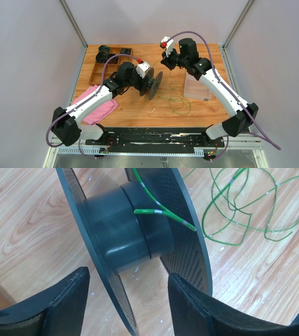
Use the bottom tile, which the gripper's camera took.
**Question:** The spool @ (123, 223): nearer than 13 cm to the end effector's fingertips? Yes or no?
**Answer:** Yes.

